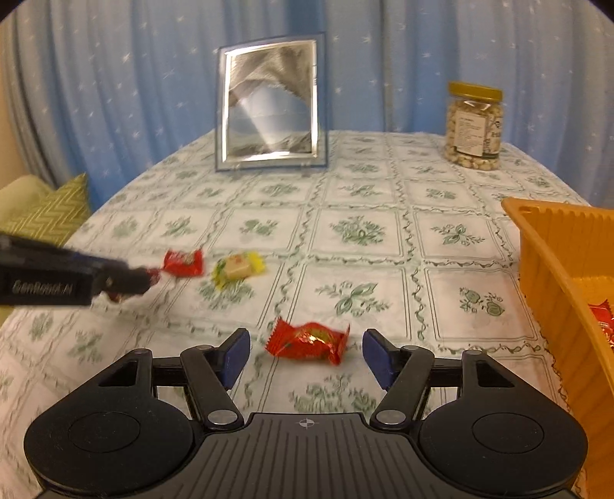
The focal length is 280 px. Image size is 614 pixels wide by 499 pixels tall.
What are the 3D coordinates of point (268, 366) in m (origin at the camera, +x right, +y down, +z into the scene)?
(-0.023, 0.061, 0.168)

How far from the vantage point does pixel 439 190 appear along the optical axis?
322 mm

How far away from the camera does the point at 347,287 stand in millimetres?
215

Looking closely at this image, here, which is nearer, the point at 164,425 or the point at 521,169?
the point at 164,425

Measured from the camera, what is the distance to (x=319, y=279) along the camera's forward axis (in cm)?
22.5

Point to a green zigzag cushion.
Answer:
(50, 211)

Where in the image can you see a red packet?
[602, 326]

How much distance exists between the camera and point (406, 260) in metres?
0.232

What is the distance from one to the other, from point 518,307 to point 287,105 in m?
0.374

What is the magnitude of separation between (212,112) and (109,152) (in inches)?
19.28

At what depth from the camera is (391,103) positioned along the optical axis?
574 mm

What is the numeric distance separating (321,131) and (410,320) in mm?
294

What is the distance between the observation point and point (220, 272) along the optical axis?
0.769 feet

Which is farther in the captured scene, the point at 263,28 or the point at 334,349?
the point at 263,28

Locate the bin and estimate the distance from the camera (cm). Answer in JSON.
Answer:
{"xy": [552, 261], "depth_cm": 12.0}

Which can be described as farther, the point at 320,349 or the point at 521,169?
the point at 521,169

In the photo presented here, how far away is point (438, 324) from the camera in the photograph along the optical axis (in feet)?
0.581

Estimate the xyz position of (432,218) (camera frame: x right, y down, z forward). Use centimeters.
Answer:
(13.2, -4.9, 27.7)

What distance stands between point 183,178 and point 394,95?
497 mm

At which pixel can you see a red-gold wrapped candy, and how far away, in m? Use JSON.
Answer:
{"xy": [308, 341], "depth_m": 0.154}

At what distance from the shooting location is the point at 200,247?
0.276 metres
